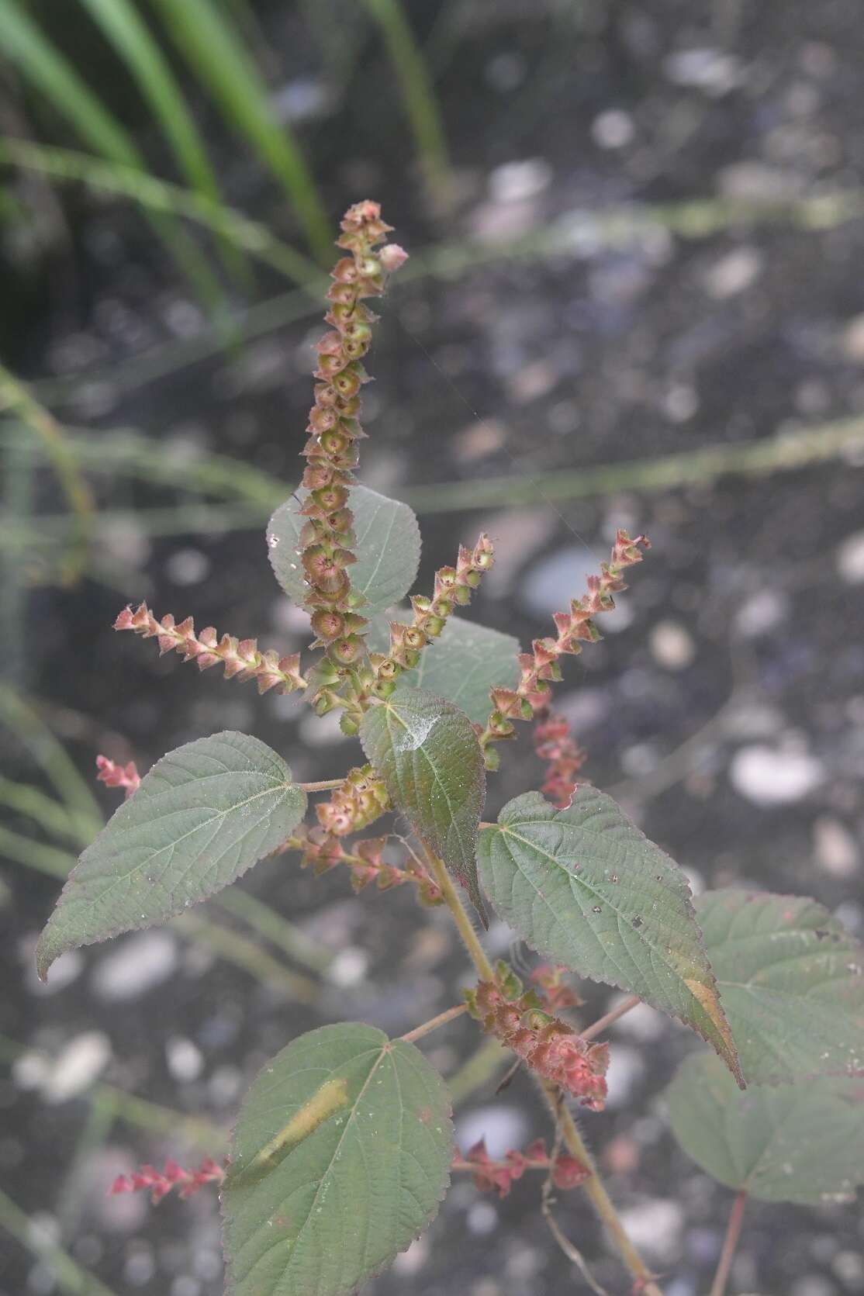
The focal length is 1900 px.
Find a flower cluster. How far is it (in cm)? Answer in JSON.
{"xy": [342, 432], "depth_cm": 30.2}
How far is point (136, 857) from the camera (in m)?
0.329
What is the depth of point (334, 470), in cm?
30.7
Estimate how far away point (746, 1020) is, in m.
0.385
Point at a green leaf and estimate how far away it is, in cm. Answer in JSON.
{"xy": [604, 906], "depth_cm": 33.2}
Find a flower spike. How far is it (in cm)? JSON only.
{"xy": [558, 647], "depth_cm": 33.4}
